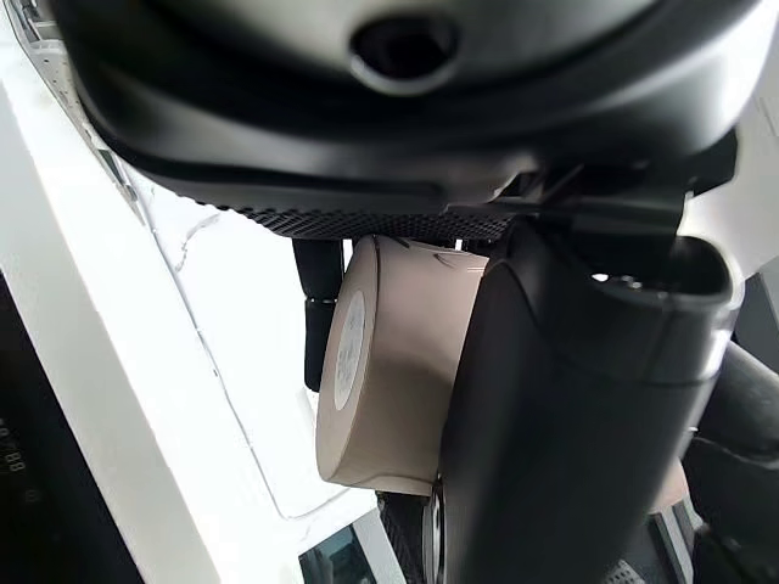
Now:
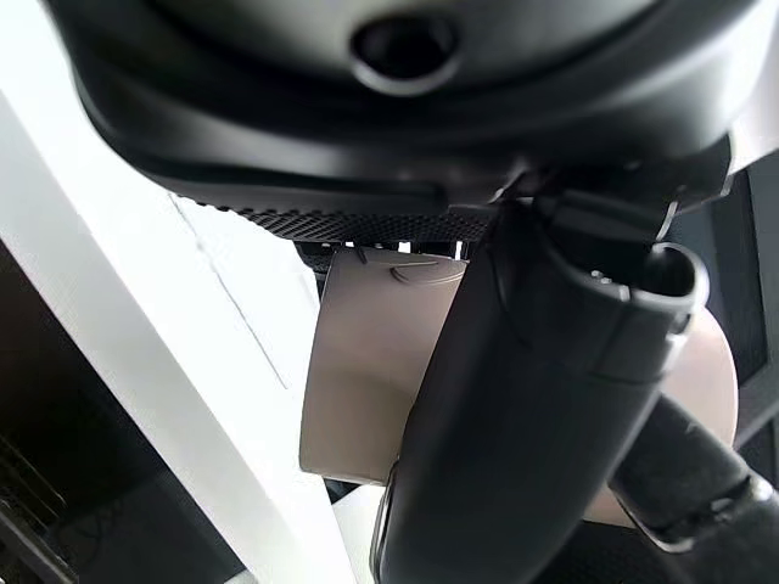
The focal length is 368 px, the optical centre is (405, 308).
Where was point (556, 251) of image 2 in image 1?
on the gripper
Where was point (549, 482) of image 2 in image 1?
on the gripper
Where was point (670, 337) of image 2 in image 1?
on the gripper
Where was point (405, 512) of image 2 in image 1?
on the gripper
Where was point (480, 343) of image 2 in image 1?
on the gripper
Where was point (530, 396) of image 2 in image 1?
on the gripper
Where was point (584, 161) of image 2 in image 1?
on the gripper
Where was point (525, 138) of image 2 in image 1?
on the gripper
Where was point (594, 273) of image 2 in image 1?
on the gripper
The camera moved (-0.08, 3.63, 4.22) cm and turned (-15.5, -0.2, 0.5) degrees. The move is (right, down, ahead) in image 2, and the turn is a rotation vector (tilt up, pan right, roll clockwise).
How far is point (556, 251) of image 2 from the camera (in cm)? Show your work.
Match in image 1: it moves with the camera, so can't triangulate
Estimated depth ≈ 5.4 cm
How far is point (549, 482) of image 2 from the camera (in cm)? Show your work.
Match in image 1: it moves with the camera, so can't triangulate
Estimated depth ≈ 6.3 cm
